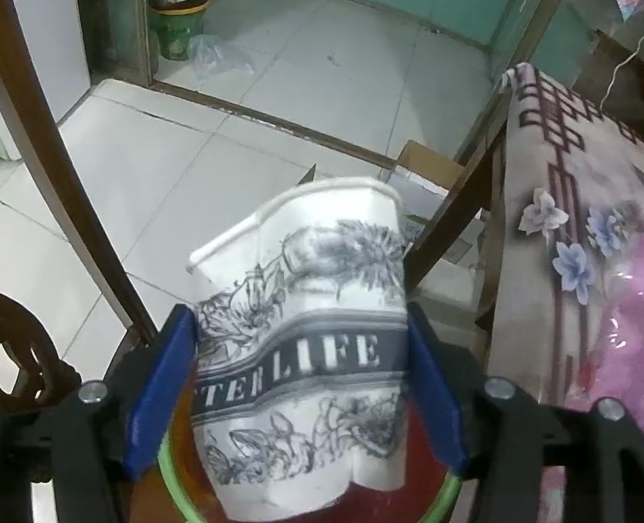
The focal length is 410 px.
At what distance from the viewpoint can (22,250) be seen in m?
0.963

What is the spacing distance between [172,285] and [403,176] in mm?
707

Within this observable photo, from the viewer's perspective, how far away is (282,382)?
0.092 meters

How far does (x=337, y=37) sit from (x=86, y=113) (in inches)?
50.38

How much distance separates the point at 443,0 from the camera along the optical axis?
1969 millimetres

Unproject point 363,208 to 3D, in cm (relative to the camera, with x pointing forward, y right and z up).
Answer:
(10.3, 1.1, 1.3)

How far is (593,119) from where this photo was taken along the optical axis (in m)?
0.502

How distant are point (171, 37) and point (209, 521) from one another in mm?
1694

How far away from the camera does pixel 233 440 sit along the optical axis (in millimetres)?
97

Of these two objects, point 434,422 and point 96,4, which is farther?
point 96,4

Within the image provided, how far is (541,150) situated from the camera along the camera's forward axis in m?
0.413

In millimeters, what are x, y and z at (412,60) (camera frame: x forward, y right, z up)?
(1860, 480, 1019)

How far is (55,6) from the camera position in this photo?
90.8 cm

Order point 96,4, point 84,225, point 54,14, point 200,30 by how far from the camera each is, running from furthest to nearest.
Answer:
point 200,30 > point 96,4 > point 54,14 > point 84,225

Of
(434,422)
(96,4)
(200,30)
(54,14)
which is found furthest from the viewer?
(200,30)

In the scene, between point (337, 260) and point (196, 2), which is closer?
point (337, 260)

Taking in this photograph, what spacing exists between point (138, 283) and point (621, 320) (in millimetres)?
1044

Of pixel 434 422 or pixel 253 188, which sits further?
pixel 253 188

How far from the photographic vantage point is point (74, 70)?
117.5 cm

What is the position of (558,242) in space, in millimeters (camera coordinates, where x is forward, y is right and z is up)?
(340, 226, 11)

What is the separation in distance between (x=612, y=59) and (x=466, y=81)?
1.128 metres

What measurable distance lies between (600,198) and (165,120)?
1.363 metres

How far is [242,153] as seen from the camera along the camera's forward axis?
130.4 cm
